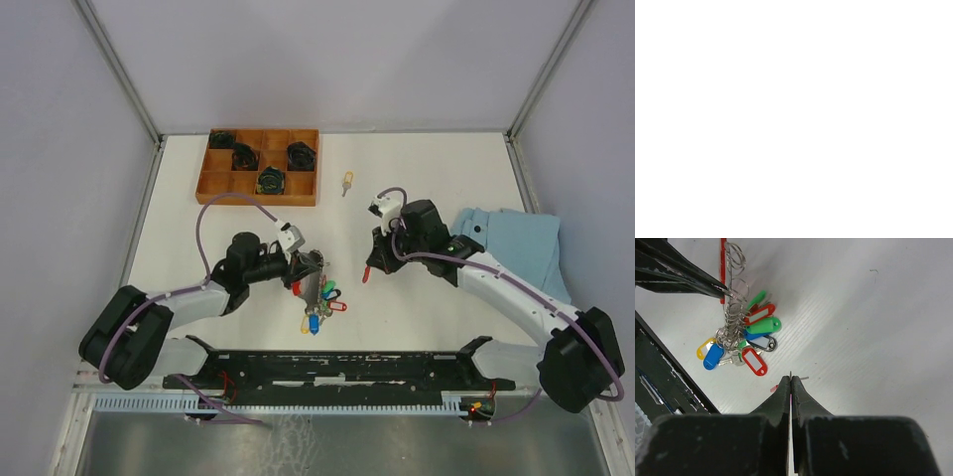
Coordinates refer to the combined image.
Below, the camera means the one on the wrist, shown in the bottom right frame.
| more distant: the spot at <687, 274> or the spot at <759, 359> | The spot at <759, 359>. |
| depth to the spot at <665, 286> | 8 inches. |
| the spot at <858, 283> depth (from camera) | 10 inches. |
